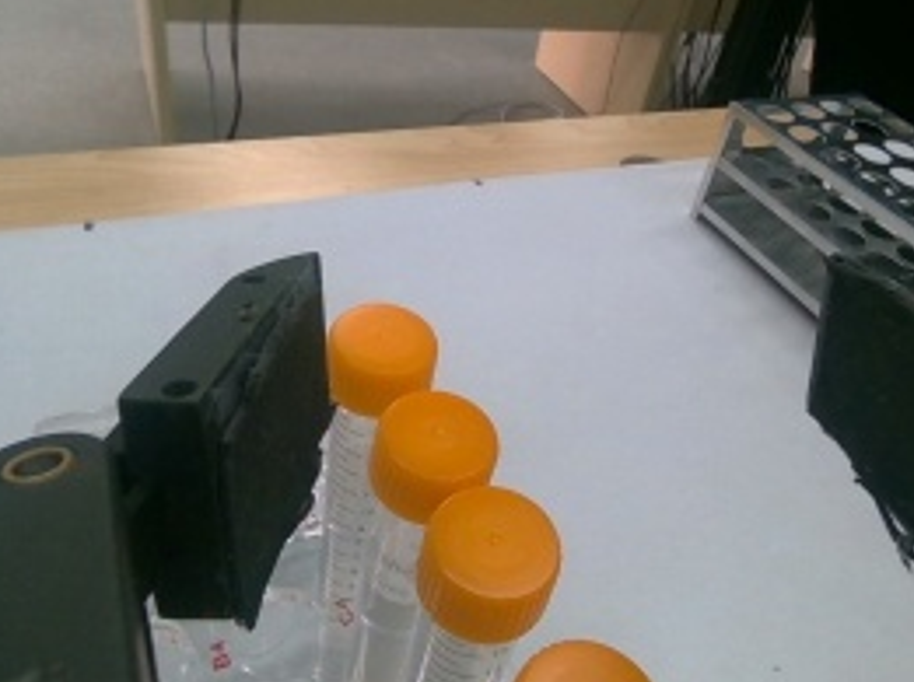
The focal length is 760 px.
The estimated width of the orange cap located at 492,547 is 19 millimeters.
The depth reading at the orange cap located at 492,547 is 111 millimeters.
